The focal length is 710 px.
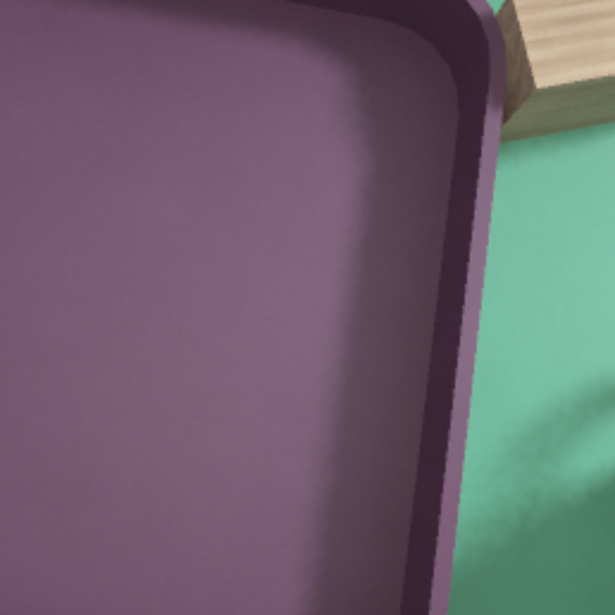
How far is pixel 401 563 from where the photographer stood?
0.822ft

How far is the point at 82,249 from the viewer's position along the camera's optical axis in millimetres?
258

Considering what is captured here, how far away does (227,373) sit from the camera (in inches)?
10.07

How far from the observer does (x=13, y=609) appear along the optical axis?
234 millimetres

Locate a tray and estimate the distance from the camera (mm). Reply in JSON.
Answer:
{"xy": [79, 320], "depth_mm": 253}

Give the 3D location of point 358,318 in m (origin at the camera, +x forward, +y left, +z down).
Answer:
(0.265, -0.019, 0.005)

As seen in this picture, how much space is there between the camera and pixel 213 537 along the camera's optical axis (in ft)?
0.80

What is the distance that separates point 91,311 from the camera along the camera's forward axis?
25.5 centimetres

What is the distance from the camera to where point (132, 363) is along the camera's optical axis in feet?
0.83

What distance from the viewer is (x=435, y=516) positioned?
0.23 meters
